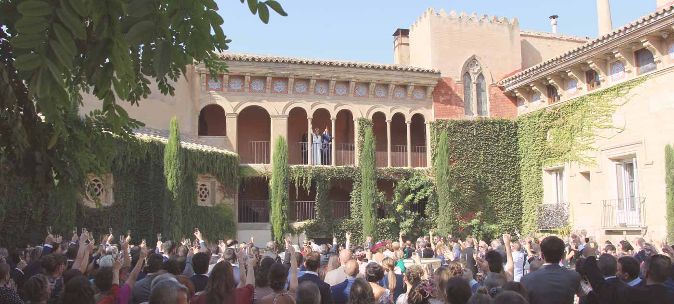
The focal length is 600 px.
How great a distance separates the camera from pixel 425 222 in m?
25.8

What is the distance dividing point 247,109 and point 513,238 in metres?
13.2

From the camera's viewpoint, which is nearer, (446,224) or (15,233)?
(15,233)

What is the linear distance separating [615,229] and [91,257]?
56.9ft

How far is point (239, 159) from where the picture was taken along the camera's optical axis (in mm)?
25375

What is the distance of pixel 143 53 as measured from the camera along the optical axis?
432 cm

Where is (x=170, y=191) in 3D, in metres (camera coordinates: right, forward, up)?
(-5.74, 20.70, -1.38)

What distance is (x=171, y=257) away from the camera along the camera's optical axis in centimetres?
683

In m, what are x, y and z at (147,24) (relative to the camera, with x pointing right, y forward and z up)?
(-1.31, 4.14, 0.88)

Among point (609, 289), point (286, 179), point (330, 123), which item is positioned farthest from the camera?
point (330, 123)

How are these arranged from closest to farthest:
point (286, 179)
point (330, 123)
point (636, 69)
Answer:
1. point (636, 69)
2. point (286, 179)
3. point (330, 123)

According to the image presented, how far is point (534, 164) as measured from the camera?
83.4ft

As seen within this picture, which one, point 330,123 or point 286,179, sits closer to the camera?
point 286,179

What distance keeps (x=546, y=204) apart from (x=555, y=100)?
4293 mm

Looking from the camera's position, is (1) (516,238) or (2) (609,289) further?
(1) (516,238)

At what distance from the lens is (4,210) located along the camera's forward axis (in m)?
16.0

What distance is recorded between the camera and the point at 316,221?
24.7 m

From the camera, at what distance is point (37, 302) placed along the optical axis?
5.17 m

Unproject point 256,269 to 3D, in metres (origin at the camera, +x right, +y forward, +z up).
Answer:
(-1.18, 8.77, -1.72)

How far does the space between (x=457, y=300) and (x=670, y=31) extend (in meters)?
17.5

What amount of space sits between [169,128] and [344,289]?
18.6 metres

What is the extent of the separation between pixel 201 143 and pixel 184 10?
20.0m

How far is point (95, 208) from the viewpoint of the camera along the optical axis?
1944cm
